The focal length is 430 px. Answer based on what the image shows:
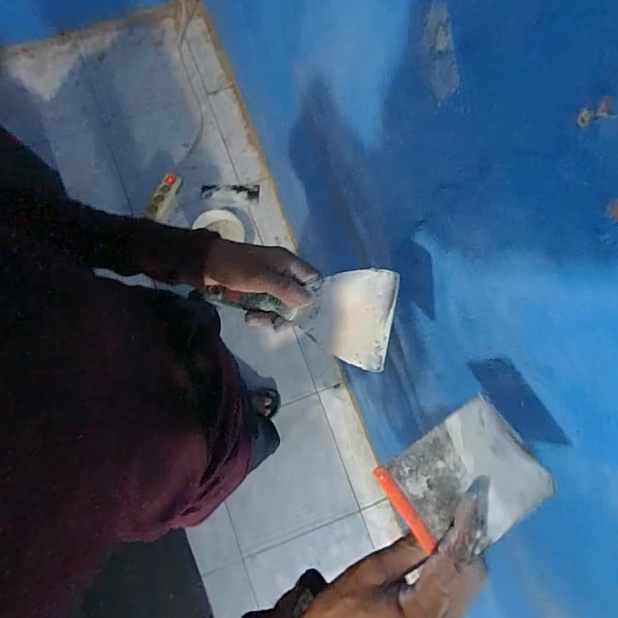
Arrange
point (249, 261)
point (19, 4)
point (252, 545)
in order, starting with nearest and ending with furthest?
point (249, 261) < point (252, 545) < point (19, 4)

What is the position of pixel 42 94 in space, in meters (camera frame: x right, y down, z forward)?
(-1.084, -0.875, 1.766)

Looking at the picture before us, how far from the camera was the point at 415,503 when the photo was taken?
304 mm

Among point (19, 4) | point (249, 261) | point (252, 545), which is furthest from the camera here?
point (19, 4)

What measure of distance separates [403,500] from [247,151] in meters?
1.580

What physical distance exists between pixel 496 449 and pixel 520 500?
0.035 m

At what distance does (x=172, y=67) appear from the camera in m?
1.751

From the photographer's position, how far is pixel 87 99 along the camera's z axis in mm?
1779

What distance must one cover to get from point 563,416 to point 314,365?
1.140 m

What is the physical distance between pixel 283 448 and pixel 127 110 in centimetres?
146.1

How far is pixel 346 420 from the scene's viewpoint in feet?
4.731

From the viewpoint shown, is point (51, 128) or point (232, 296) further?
point (51, 128)

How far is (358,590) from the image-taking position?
11.42 inches

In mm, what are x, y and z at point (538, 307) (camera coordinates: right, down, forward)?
(175, -1, 330)

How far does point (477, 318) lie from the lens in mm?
424

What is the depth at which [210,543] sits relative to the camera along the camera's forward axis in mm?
1433

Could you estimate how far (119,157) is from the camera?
174.7 cm

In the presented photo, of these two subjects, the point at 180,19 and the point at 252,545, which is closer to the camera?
the point at 252,545

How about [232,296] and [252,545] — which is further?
[252,545]

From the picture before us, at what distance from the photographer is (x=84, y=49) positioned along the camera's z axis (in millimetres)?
1800

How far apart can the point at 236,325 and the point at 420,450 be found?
1.210 metres

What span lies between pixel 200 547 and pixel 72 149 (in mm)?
1572

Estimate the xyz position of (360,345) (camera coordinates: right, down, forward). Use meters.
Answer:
(0.050, 0.035, 0.419)
